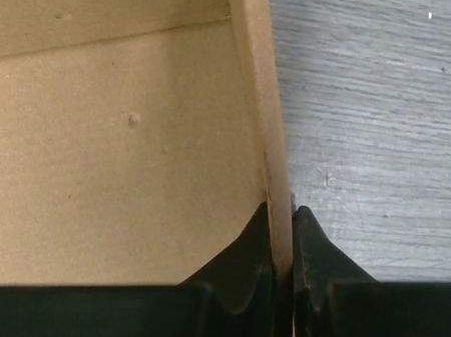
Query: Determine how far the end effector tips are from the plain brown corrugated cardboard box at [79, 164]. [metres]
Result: Distance is 0.068 m.
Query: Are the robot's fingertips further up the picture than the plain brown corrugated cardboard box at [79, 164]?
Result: No.
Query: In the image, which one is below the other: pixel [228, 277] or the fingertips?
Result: Pixel [228, 277] appears below the fingertips in the image.
